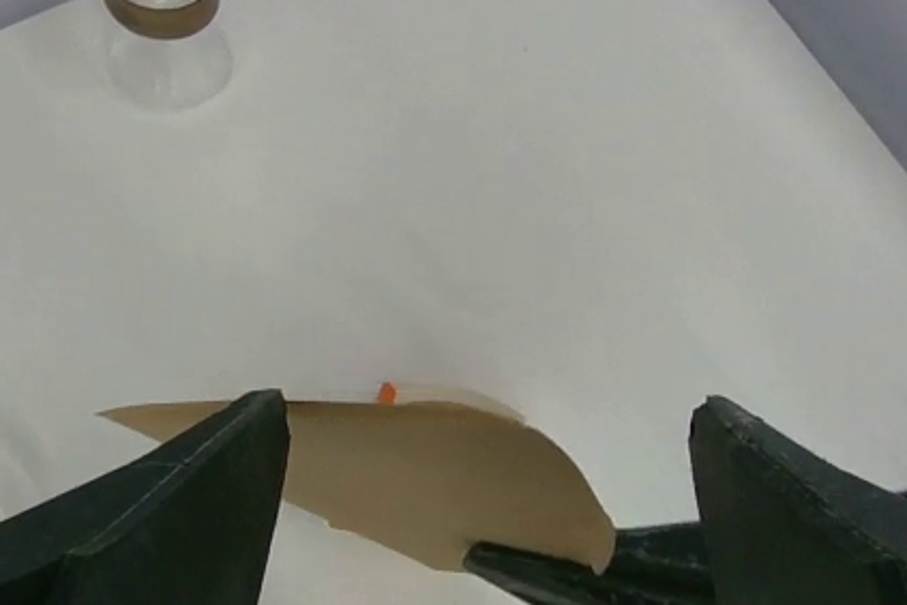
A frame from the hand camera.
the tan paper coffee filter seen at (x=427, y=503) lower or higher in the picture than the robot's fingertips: lower
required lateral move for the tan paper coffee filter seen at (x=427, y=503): left
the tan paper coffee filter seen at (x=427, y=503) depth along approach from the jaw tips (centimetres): 1.1
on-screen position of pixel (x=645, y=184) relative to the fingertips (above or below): above
